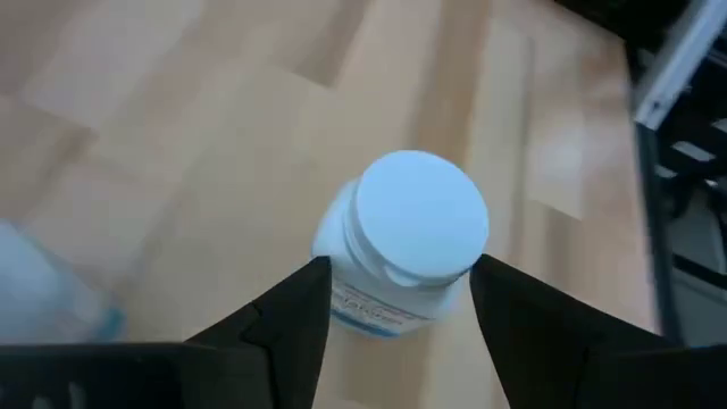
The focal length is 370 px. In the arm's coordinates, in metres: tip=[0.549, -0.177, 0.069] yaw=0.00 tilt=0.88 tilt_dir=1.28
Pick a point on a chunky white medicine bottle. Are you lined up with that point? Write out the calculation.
Chunky white medicine bottle: pixel (415, 227)
Where the gripper would land if it went straight down: (401, 272)
Error right in the picture ≈ -0.004 m
Error up in the picture ≈ 0.006 m
Picture right, in the arm's axes = (cos(yaw), sin(yaw)) = (cos(0.00), sin(0.00)) = (1.000, 0.000)
Picture up, in the arm's axes = (-sin(yaw), cos(yaw)) = (0.000, 1.000)
Move = error right · picture right + error up · picture up = -0.004 · (1.000, 0.000) + 0.006 · (0.000, 1.000) = (-0.004, 0.006) m
Goal = tip + move = (0.549, -0.177) + (-0.004, 0.006) = (0.545, -0.171) m
Length of the move = √((-0.004)² + 0.006²) = 0.007 m
Lined up (within 0.02 m)? 0.007 < 0.02, so yes
